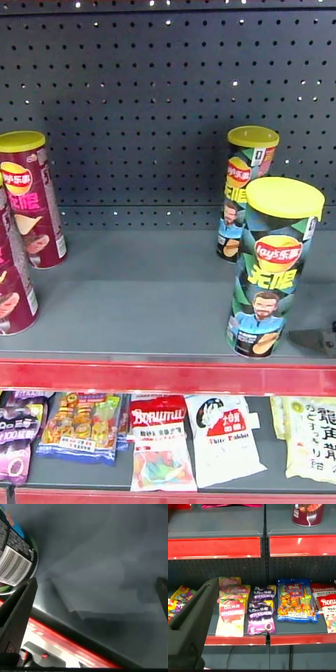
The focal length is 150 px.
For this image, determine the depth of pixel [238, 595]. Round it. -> 28 inches.
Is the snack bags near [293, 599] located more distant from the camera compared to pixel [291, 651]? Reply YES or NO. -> NO.
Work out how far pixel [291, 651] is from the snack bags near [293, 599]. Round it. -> 17 inches.
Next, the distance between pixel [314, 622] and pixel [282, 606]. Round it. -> 6 inches.
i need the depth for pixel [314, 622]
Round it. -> 23 inches.
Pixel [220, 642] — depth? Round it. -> 24 inches.
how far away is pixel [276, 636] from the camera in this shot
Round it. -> 23 inches.
